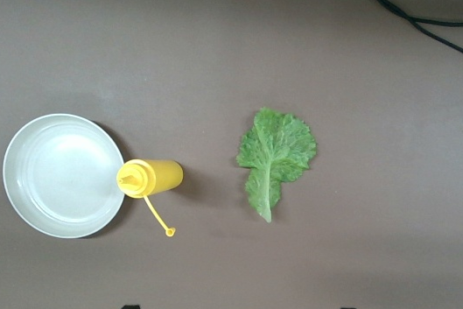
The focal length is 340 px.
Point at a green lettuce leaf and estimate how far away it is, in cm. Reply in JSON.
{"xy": [277, 147], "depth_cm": 53.0}
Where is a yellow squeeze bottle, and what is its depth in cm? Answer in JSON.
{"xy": [142, 178], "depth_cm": 40.7}
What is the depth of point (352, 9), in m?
0.522
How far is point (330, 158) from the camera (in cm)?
54.7
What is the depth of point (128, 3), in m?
0.528
